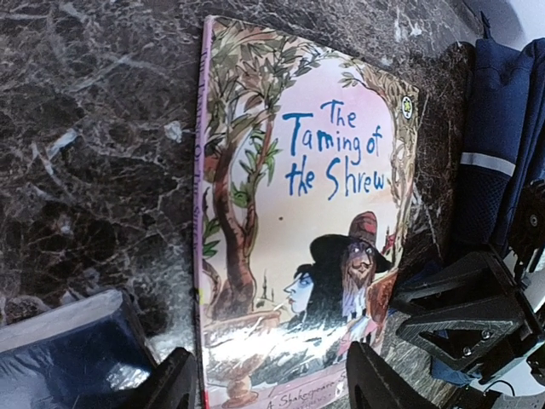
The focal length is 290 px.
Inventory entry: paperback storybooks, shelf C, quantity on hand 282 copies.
Does the spot at (208,53) appear deeper in the image than the spot at (352,292)? Answer yes or no.
no
nearer the camera? the spot at (153,200) or the point seen at (68,358)
the point seen at (68,358)
Which is the far one, the spot at (425,185) or the spot at (243,117)?
the spot at (425,185)
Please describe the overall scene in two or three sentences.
An illustrated book with a pale cover and blue lettering lies on a dark marbled surface. A dark blue object is at the lower left, and a dark blue fabric item with a light stripe is at the upper right. Black gripper parts reach into view from the bottom and the right.
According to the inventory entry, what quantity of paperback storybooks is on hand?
The quantity on hand is 282 copies.
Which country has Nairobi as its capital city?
Kenya
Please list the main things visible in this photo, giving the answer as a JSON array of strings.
["illustrated book", "dark blue object with a pale edge", "dark blue fabric item with a light stripe", "black gripper parts", "dark marbled surface"]
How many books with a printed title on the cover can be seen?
One book
